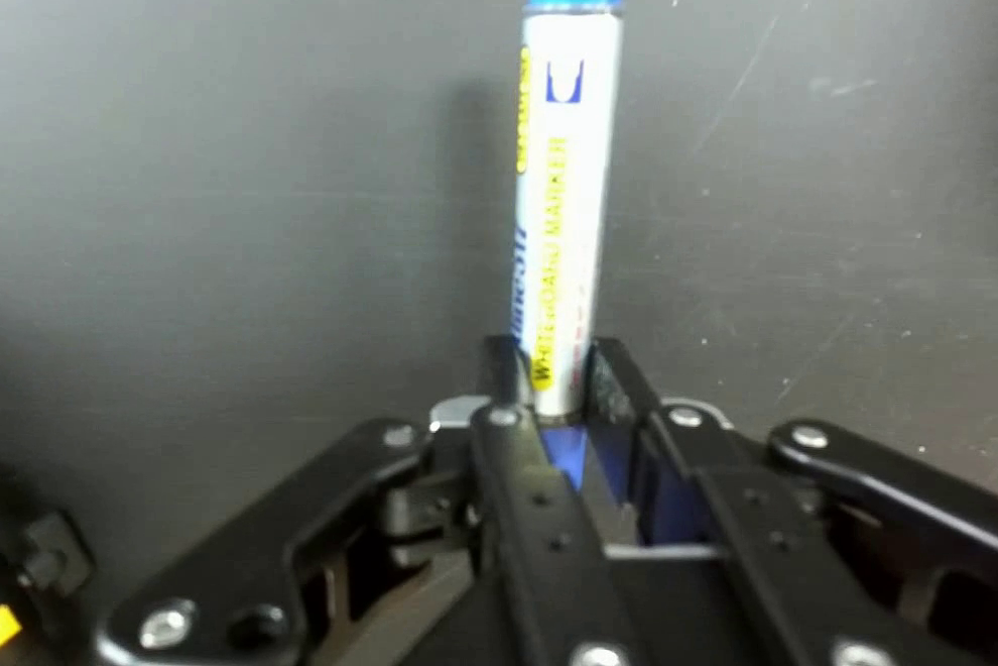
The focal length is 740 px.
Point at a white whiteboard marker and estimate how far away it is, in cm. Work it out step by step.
Position in the image: (567, 192)
Edge pixels: (516, 193), (604, 198)
Span in pixels = sqrt((604 - 516)^2 + (198 - 193)^2) = 88 px
Real span ≈ 1.8 cm
Depth = focal length * real span / span in pixels = 740 * 1.8 / 88 = 15.1 cm
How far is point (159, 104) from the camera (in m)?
0.19
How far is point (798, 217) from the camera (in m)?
0.21
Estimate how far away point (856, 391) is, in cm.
22.7
